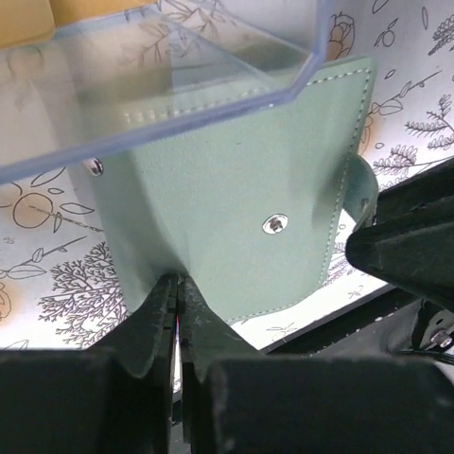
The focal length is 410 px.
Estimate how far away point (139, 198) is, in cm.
12.1
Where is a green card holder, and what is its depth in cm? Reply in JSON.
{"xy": [200, 189], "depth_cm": 12.3}
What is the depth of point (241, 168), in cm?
12.2
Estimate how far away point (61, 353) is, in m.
0.034
